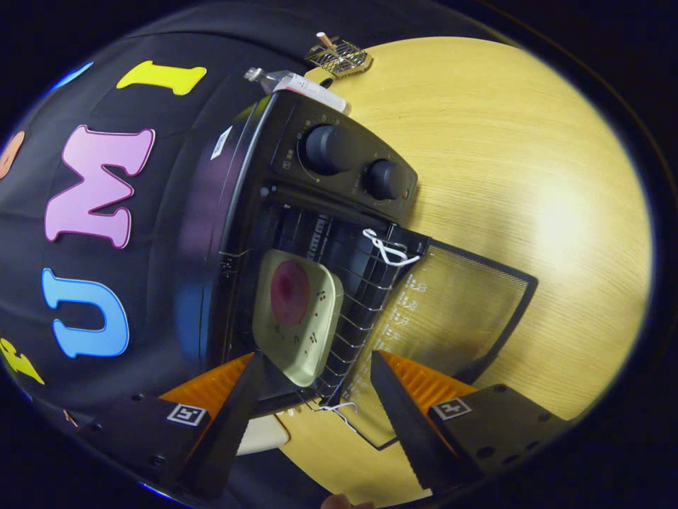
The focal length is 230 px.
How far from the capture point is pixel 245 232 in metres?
0.119

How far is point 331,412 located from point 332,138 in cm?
38.6

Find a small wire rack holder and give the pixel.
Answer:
(339, 55)

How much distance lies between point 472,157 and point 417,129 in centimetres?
9.3

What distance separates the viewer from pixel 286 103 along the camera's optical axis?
4.25 inches

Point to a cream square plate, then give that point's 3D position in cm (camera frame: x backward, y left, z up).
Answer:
(313, 333), at (-20.8, 2.3, -8.6)

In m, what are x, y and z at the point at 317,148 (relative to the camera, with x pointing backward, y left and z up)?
(-0.122, 0.011, 0.071)

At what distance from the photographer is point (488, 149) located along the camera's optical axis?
0.626 feet

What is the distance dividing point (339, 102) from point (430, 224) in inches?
11.47

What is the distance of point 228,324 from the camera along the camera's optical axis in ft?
0.428

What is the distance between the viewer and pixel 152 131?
1.291 feet

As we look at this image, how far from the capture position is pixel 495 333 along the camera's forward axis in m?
0.171

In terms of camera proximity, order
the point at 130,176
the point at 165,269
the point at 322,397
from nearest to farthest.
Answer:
the point at 322,397 → the point at 130,176 → the point at 165,269

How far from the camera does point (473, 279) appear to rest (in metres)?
0.199

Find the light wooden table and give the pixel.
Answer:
[527, 176]

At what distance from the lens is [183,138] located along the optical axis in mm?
471

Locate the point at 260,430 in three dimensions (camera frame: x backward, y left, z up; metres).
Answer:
(-0.321, 0.147, -0.413)

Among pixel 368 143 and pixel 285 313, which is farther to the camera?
pixel 285 313

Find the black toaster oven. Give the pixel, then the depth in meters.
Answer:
(341, 163), 0.133 meters

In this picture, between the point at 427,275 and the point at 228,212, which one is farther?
the point at 427,275

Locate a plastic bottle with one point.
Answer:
[295,84]

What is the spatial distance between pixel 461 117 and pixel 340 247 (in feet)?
0.816
